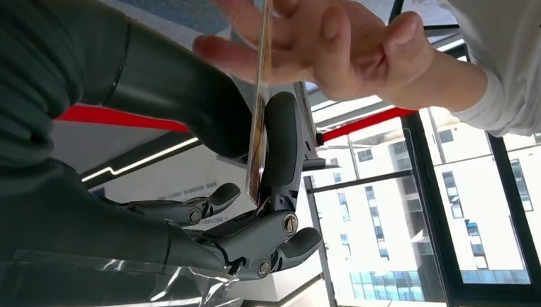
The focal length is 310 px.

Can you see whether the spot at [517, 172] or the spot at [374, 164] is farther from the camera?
The spot at [374, 164].
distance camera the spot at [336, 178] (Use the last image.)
4.00m.
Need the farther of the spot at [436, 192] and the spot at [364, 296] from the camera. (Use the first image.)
The spot at [364, 296].
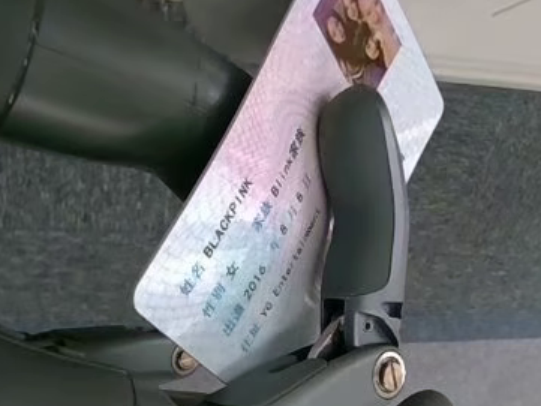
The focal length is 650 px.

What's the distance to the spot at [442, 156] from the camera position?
1.21m.
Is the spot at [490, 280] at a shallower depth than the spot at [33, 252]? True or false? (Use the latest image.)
False.
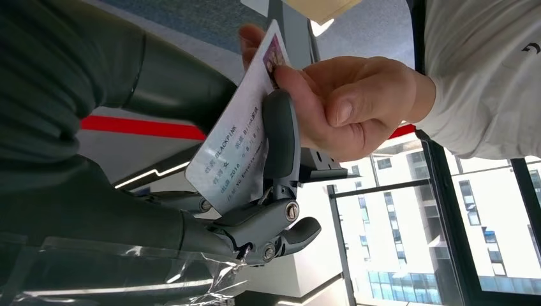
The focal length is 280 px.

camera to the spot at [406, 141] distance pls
3.52m.
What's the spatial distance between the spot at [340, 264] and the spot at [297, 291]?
0.99m.
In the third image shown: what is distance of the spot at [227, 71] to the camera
2.23m.
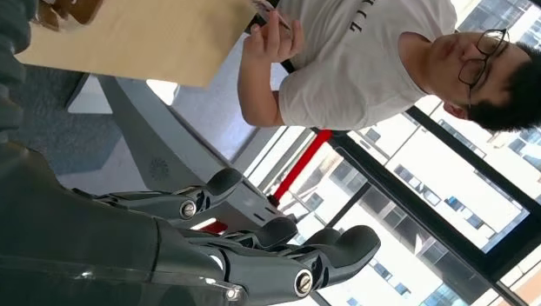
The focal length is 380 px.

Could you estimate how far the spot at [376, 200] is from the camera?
3.84m.
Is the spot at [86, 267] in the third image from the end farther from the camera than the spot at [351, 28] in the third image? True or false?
False.
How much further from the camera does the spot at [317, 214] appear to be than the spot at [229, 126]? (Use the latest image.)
0.88m.
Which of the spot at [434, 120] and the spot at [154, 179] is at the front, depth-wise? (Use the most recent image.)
The spot at [154, 179].
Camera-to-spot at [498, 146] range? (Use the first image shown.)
3.00m.
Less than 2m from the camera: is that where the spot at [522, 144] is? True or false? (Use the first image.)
False.
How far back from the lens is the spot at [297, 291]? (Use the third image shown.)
3.01m.
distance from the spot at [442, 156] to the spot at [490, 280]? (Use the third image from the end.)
0.44m.
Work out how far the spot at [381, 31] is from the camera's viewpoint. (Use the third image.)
2.05m.
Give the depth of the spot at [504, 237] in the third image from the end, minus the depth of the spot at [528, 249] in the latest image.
-1.71m.
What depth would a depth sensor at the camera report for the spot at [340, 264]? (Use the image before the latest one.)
3.75m.
